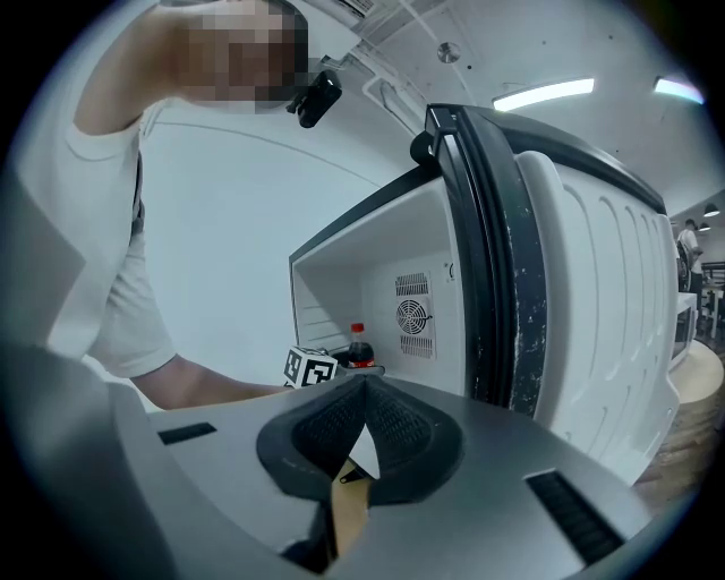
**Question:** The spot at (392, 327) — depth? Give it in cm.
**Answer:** roughly 45 cm

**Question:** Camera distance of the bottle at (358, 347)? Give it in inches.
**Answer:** roughly 14 in

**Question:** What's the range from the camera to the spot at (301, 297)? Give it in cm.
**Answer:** roughly 41 cm

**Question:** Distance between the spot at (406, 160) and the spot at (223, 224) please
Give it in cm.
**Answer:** roughly 227 cm

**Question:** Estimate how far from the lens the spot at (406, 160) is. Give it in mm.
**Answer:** roughly 1934 mm

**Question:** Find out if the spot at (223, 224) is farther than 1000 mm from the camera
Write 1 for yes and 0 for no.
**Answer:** 0

